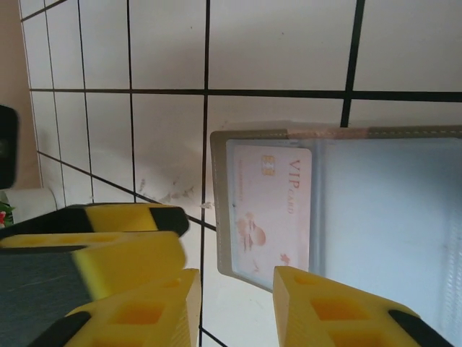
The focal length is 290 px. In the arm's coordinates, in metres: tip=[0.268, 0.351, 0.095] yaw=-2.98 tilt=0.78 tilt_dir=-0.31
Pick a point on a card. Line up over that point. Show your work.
Card: pixel (271, 217)
Spot straight below the gripper: (328, 227)
Gap right in the image ≈ -0.036 m
Gap up in the image ≈ 0.000 m
Image right, in the arm's axes = (cos(yaw), sin(yaw)) = (cos(-2.98), sin(-2.98)) = (-0.987, -0.161)
Image up, in the arm's axes = (-sin(yaw), cos(yaw)) = (0.161, -0.987)
Move = gap right * image right + gap up * image up = -0.036 * (-0.987, -0.161) + 0.000 * (0.161, -0.987) = (0.036, 0.006) m
Goal = tip + move = (0.268, 0.351) + (0.036, 0.006) = (0.304, 0.357) m
Length of the move = sqrt(0.036^2 + 0.006^2) = 0.036 m
Lined up to begin with (within 0.02 m)? 0.036 >= 0.02, so no
